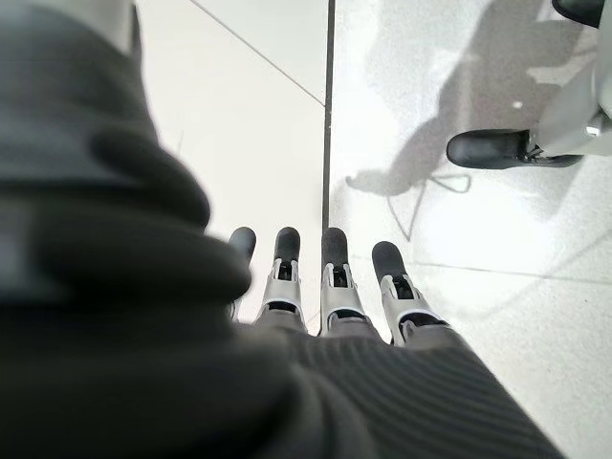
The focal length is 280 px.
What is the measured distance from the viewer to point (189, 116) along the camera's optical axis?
0.27 metres

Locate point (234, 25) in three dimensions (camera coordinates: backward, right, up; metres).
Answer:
(-0.314, -0.053, 0.232)

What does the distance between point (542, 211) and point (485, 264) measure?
12.5cm

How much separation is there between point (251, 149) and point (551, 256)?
53.2 centimetres

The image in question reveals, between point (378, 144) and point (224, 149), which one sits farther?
point (378, 144)

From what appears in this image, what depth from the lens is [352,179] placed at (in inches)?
24.47

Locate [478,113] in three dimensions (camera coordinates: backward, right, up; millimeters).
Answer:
(-515, 359, 220)

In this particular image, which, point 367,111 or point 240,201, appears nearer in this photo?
point 240,201

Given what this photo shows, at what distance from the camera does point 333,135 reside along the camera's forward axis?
635 millimetres

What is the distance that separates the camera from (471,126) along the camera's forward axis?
521 mm

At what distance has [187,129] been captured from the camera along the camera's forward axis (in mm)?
268

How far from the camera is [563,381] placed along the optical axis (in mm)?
474

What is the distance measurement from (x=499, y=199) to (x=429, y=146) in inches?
6.12

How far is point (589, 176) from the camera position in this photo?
44.6 centimetres

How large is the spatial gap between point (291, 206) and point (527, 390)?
53.6cm

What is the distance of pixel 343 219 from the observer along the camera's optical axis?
63.4 centimetres

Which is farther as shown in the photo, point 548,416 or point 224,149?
point 548,416

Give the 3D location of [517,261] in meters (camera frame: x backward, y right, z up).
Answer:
(-0.499, 0.417, -0.050)

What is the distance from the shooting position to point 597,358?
17.82 inches

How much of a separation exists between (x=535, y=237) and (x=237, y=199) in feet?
1.69

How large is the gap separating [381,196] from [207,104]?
42.3 cm
